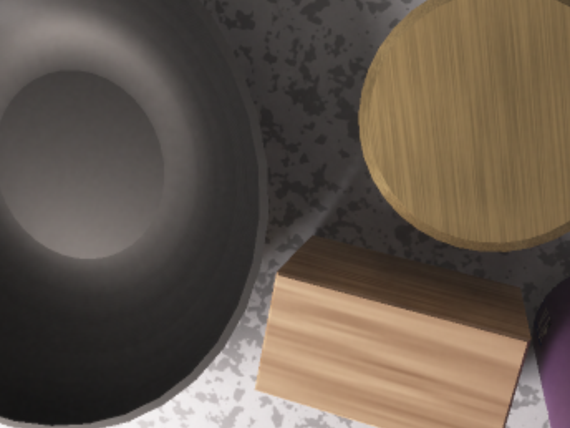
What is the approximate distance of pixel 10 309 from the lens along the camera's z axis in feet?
0.967

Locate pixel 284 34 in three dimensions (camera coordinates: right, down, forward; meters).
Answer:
(0.000, -0.067, 0.254)

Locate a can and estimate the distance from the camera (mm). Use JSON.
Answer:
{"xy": [501, 115], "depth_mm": 206}

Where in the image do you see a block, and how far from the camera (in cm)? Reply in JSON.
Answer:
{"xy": [396, 345], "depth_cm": 21.1}

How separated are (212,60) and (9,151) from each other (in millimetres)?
111

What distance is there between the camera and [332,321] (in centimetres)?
21.5

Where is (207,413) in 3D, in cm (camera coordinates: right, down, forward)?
(-3.3, 8.6, 29.6)

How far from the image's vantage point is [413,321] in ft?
0.683

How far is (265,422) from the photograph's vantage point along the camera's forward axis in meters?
0.289

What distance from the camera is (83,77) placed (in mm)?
275

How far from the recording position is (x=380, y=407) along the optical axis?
0.217 meters

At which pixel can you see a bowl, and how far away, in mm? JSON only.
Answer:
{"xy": [30, 165], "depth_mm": 290}

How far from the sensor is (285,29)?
253 mm

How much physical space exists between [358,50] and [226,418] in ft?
0.535

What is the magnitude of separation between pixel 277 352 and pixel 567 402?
9.0 centimetres

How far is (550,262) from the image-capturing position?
0.803 feet
